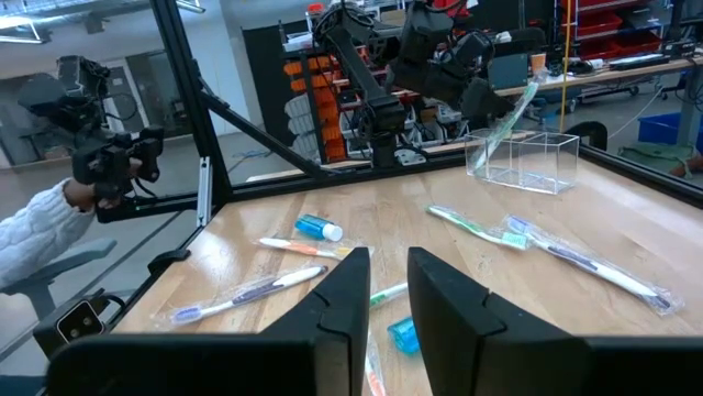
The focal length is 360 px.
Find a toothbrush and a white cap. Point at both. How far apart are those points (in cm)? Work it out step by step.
Toothbrush: pixel (191, 314), depth ≈ 39.8 cm
White cap: pixel (333, 232), depth ≈ 51.7 cm
Gap in the image plane ≈ 17.3 cm
Depth gap = 51.7 - 39.8 = 11.9 cm
Distance = √(gap in the image plane² + depth gap²) = √(17.3² + 11.9²) = 21.0 cm
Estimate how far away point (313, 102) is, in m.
2.69
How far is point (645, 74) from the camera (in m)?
2.04
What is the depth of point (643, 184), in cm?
52.4
